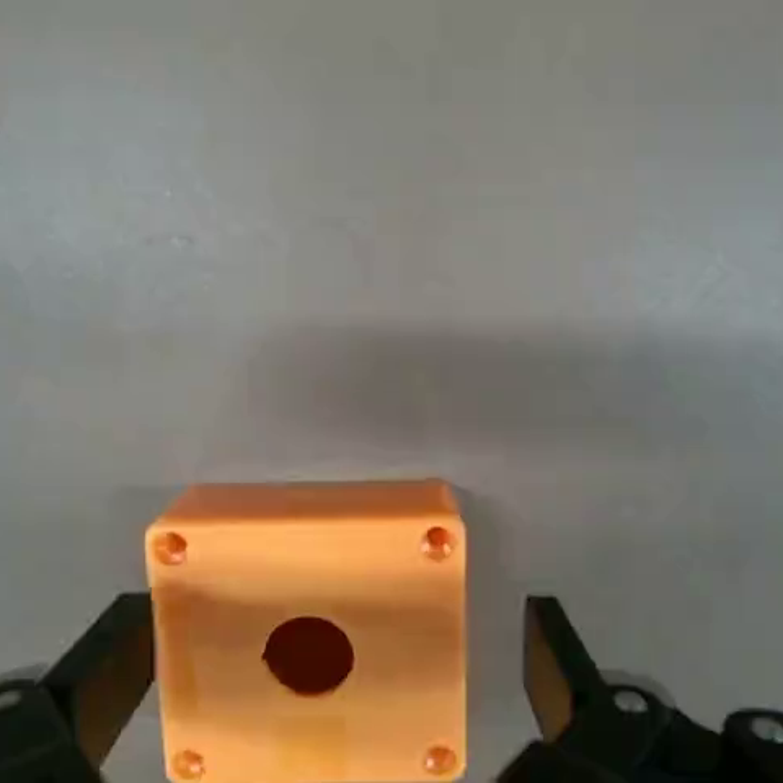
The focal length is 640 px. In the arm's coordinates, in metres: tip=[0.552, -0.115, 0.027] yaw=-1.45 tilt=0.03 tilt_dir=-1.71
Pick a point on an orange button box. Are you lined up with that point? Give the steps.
Orange button box: pixel (309, 628)
Spot straight below the gripper: (342, 605)
Error right in the image: about -0.008 m
Error up in the image: about -0.005 m
Image right, in the arm's axes = (cos(yaw), sin(yaw)) = (cos(-1.45), sin(-1.45)) = (0.121, -0.993)
Image up, in the arm's axes = (-sin(yaw), cos(yaw)) = (0.993, 0.121)
Move = error right * image right + error up * image up = -0.008 * (0.121, -0.993) + (-0.005) * (0.993, 0.121) = (-0.006, 0.007) m
New position = tip + move = (0.552, -0.115) + (-0.006, 0.007) = (0.546, -0.108) m
Length of the move = sqrt((-0.006)^2 + 0.007^2) = 0.009 m
Lined up (within 0.02 m)? 0.009 < 0.02, so yes
